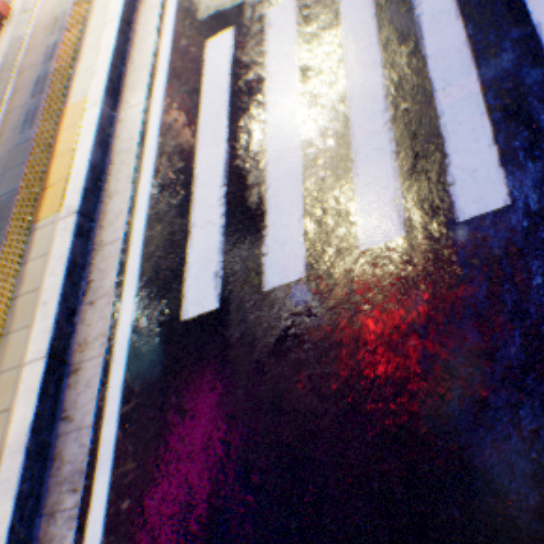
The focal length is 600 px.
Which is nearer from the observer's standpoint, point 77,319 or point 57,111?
point 77,319

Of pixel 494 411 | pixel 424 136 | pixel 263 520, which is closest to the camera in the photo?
pixel 494 411

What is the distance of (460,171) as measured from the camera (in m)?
3.72

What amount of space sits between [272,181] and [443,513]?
2.79 metres

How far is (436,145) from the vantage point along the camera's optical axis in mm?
3935

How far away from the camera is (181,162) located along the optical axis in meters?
5.58

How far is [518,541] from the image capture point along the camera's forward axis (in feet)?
8.60

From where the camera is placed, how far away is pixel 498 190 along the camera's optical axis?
349 cm

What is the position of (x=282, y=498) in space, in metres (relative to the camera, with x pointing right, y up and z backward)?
(0.09, -1.27, -3.48)

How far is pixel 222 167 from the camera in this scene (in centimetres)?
520

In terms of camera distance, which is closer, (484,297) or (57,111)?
(484,297)

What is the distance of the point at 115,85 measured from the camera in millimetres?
6713

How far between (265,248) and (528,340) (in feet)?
6.85

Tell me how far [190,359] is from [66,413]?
114cm

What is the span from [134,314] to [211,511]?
180cm

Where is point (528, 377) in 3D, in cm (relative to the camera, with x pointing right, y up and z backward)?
(132, -55, -290)

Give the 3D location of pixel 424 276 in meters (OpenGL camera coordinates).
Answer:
(0.94, -0.03, -3.54)

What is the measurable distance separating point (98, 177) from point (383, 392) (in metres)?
3.83

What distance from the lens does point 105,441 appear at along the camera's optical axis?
4530 millimetres

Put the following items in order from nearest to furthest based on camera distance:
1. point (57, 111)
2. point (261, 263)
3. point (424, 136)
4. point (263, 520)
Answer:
point (263, 520), point (424, 136), point (261, 263), point (57, 111)

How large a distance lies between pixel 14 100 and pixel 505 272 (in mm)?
6483

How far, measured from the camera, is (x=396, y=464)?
10.3 ft
